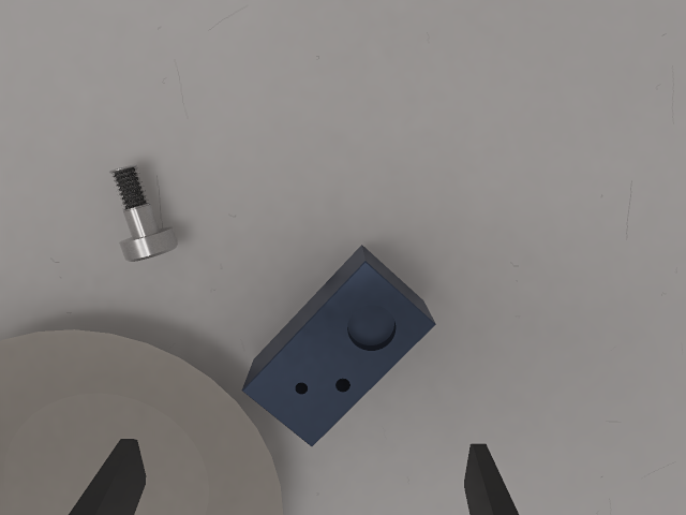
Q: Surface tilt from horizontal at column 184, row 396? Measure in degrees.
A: 27 degrees
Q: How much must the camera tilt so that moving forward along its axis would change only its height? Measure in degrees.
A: 13 degrees
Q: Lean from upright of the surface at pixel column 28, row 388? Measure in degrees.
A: 65 degrees
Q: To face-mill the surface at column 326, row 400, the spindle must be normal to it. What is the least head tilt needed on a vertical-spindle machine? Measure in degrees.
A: 0 degrees
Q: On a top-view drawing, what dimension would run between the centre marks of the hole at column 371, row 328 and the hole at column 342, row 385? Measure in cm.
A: 3 centimetres
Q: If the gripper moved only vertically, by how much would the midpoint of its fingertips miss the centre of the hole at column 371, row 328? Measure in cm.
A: 2 centimetres
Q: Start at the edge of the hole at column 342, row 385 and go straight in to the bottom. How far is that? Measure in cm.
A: 1 centimetre
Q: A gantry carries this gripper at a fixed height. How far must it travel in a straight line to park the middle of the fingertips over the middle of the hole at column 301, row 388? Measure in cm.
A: 2 centimetres
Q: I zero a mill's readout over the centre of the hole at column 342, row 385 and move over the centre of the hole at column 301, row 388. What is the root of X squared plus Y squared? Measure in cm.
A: 2 centimetres
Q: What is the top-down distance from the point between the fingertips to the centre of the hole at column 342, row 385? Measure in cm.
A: 2 centimetres
